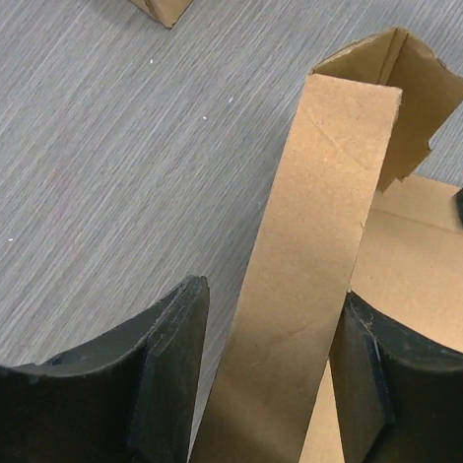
Input: For the shortest reach from an image edge to the cardboard seen at x=162, y=14, should the arm enter from the right or left edge?
Output: left
Input: Assuming x increases rightward, does the cardboard seen at x=162, y=14 have a larger x-coordinate than the image's centre pixel?
Output: no
